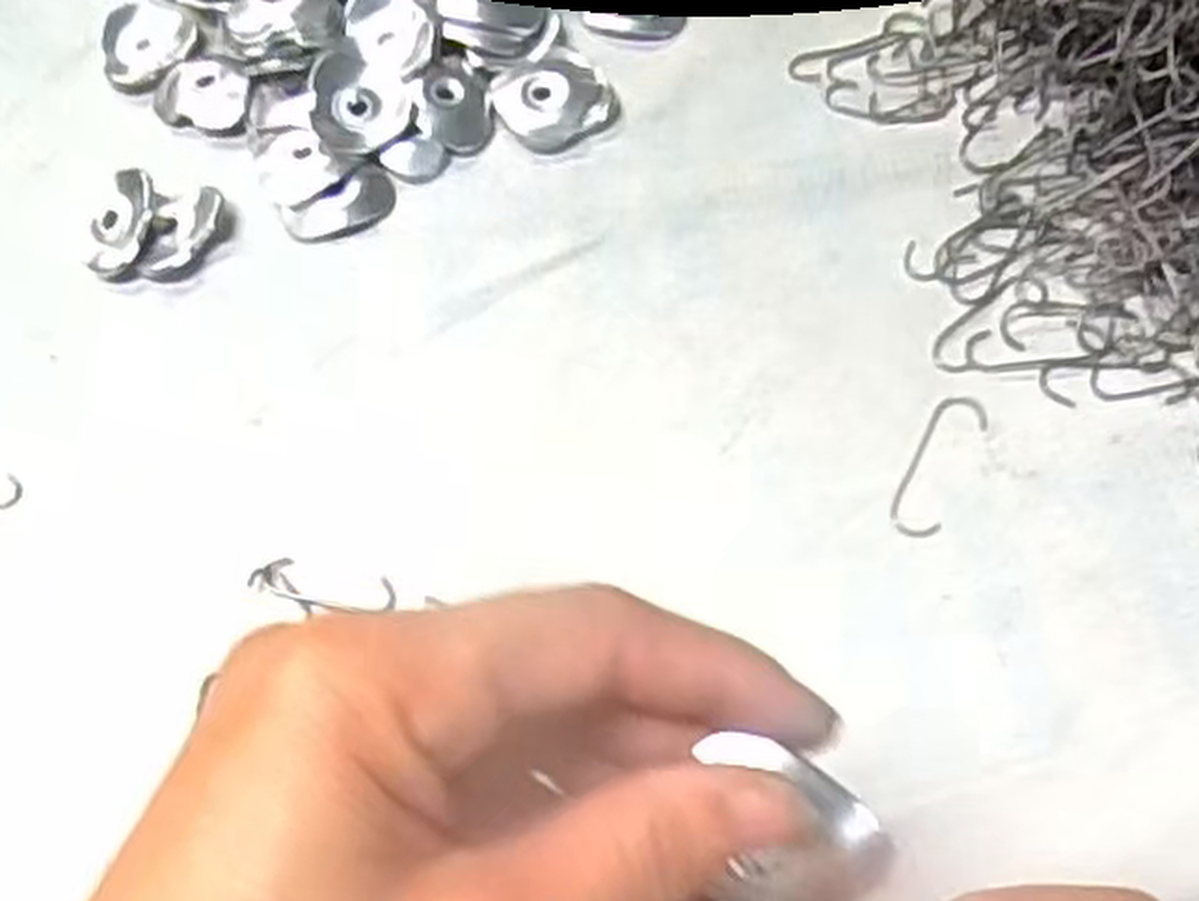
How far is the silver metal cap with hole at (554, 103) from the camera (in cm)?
41.8
